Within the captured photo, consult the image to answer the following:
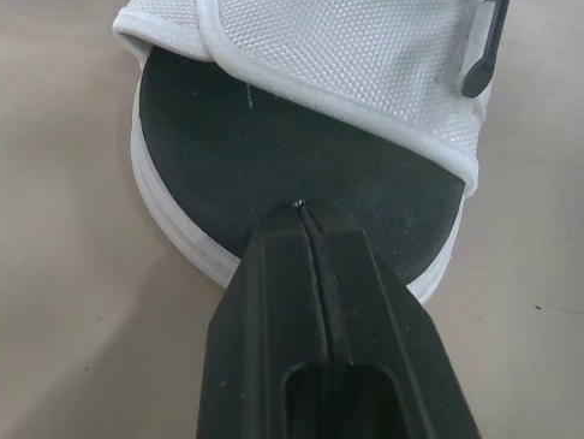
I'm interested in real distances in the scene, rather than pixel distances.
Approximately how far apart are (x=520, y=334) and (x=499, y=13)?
8.2cm

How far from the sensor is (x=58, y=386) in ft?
0.290

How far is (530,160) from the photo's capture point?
0.554ft

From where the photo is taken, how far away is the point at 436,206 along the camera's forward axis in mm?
116

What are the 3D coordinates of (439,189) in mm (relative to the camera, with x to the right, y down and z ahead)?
(36, -8, 119)

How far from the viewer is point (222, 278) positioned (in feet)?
0.342

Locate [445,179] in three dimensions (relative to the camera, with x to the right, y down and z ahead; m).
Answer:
(0.038, -0.010, 0.121)

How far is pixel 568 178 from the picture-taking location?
16.6 centimetres

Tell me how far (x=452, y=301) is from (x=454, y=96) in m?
0.053

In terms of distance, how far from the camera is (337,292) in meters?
0.064

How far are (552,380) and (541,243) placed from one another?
0.044m

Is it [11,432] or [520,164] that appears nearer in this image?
[11,432]

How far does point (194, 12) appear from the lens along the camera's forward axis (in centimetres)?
11.6

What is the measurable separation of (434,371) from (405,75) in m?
0.084

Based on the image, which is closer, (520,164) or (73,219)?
(73,219)

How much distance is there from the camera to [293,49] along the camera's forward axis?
0.114m

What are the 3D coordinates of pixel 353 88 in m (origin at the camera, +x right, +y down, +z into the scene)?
(0.015, -0.032, 0.116)

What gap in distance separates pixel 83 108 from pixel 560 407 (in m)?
0.149

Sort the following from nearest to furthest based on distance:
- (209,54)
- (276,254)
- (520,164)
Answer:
(276,254)
(209,54)
(520,164)

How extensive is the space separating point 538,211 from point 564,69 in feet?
0.392

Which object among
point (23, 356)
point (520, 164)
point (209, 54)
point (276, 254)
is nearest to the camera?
point (276, 254)

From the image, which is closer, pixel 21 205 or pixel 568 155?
pixel 21 205

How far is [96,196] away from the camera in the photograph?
0.392 feet
